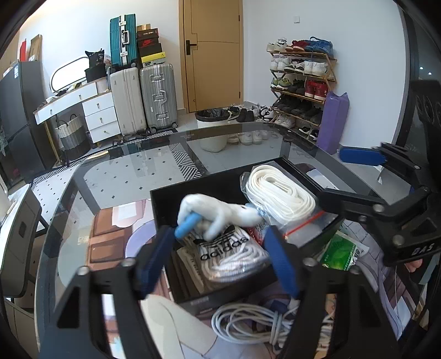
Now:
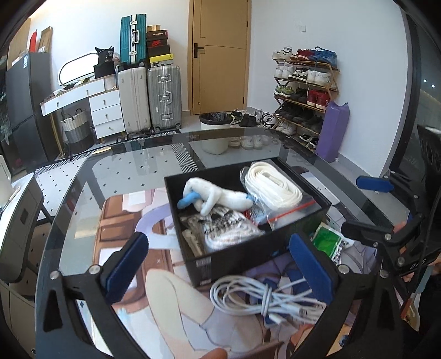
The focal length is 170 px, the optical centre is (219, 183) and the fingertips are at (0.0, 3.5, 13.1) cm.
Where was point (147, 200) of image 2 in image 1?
[138, 213]
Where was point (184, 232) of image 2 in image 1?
[179, 251]
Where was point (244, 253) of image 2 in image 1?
[249, 284]
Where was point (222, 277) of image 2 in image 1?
[225, 305]
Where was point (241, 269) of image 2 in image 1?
[246, 293]
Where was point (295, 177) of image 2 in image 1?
[305, 180]
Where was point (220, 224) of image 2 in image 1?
[220, 247]
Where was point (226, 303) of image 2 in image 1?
[230, 332]
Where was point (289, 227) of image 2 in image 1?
[303, 248]
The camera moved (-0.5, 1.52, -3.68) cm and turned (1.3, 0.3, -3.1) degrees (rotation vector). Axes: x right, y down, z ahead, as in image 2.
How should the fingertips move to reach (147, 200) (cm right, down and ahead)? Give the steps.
Same point in image 1: (138, 213)
Lens distortion: small
Corrected for the turn = (138, 213) rotated by (-1.3, -0.3, 3.1) degrees = (135, 213)
Parallax in y = 213 - 200 = 13 px
Pixels from centre = 213 - 183 = 30 px
Depth = (focal length × move down - pixels from centre × move ahead) / parallax = (170 × 1.52 - 30 × (-3.68)) / 13 = (258.4 - (-110.4)) / 13 = 368.8 / 13 = 28.4 cm
Right of the camera ≈ -12.8 cm
Down from the camera ≈ 3.1 cm
From the fingertips = (right, down, depth) - fingertips = (-12.8, 3.1, 28.4) - (0.0, 3.5, 13.1) = (-12.8, -0.4, 15.3) cm
If I closed now, would that point be between the fingertips? no
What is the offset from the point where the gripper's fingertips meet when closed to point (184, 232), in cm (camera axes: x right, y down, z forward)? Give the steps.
Same point in image 1: (179, 251)
Lens distortion: too large to triangulate
Estimated depth ≈ 21.7 cm
Right of the camera ≈ -4.7 cm
Down from the camera ≈ 6.6 cm
From the fingertips = (right, down, depth) - fingertips = (-4.7, 6.6, 21.7) - (0.0, 3.5, 13.1) = (-4.7, 3.1, 8.6) cm
If I closed now, would that point be between the fingertips? no
